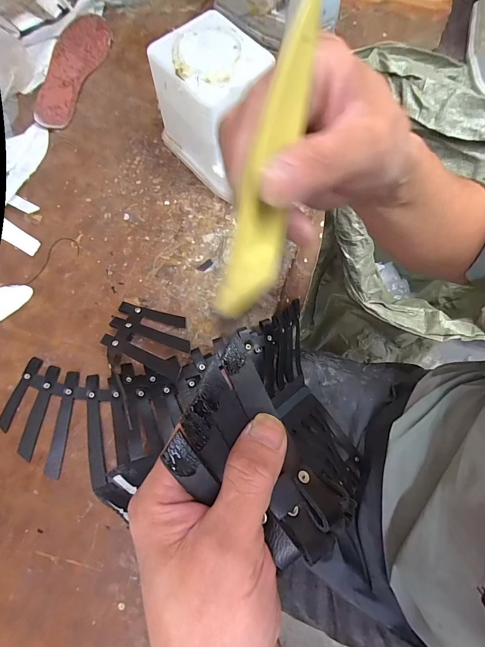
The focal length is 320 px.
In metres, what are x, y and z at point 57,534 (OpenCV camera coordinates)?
(-0.185, 0.212, 0.306)

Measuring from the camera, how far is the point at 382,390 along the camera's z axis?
17.42 inches

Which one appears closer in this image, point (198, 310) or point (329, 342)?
point (198, 310)

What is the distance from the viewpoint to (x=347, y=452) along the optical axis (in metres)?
0.41

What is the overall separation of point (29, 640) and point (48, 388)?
229 mm

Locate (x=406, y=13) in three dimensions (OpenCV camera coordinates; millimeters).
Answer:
(260, -491, 525)

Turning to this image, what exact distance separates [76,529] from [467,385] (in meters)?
0.41

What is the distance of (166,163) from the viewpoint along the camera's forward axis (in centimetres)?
44.4

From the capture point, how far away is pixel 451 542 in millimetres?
226

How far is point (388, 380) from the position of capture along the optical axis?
1.517 ft

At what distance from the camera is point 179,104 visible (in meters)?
0.37

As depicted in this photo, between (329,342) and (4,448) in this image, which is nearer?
(4,448)

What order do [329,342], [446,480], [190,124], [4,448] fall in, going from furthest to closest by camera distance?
[329,342]
[190,124]
[4,448]
[446,480]

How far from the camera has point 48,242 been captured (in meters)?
0.41

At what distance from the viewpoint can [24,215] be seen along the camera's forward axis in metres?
0.41

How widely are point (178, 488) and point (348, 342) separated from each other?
0.69 metres

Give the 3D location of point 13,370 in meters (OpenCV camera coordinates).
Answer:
(-0.260, 0.054, 0.351)

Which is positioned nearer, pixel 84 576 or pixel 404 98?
pixel 84 576

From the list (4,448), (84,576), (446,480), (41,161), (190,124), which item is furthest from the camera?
(41,161)

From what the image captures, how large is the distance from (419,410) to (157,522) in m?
0.29

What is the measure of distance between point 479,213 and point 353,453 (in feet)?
0.98

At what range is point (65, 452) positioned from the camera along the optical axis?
0.33 m

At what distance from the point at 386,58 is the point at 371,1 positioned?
174mm
